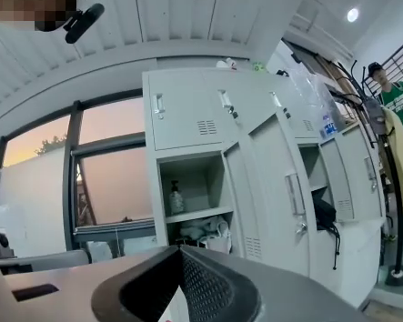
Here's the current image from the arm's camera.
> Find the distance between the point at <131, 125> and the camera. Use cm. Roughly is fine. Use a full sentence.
Measured from the camera, the point at <131, 125> is 134 cm away.
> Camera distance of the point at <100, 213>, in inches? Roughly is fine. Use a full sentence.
The z-distance from the camera to the point at <100, 213> is 41 in.
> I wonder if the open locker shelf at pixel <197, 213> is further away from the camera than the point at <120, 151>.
no
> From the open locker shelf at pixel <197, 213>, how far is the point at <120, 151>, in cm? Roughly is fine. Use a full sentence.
Taking depth into account, the open locker shelf at pixel <197, 213> and the point at <120, 151> are 112 cm apart.
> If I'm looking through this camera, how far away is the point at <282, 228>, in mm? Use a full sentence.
The point at <282, 228> sits 295 mm from the camera.
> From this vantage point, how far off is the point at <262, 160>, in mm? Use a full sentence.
The distance between the lens and the point at <262, 160> is 367 mm.
